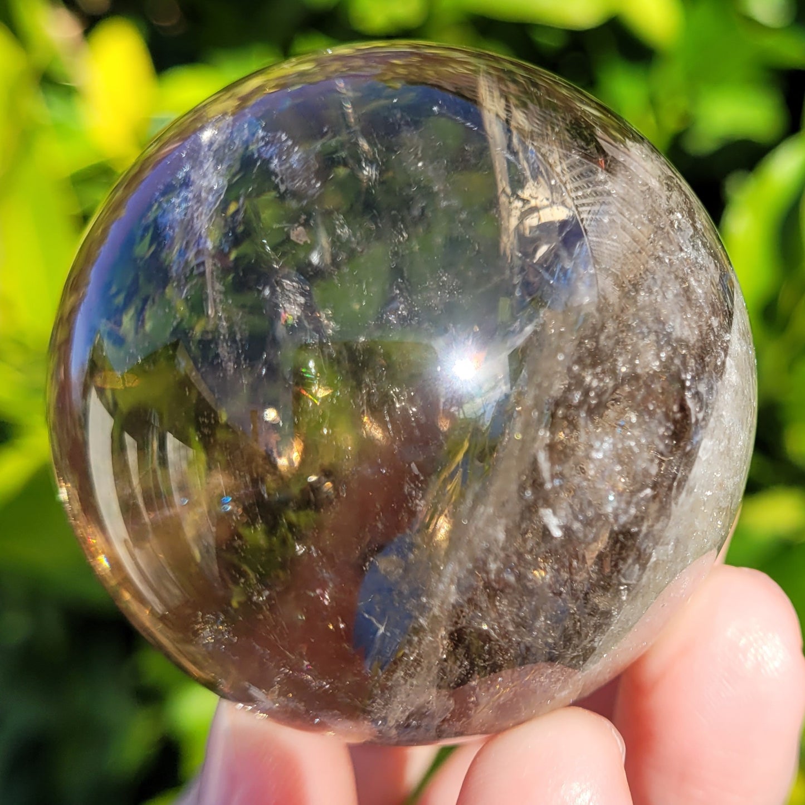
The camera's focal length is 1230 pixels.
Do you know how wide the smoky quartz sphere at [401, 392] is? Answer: 6.2 cm wide.
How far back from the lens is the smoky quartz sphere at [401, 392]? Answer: Around 10.4 cm.
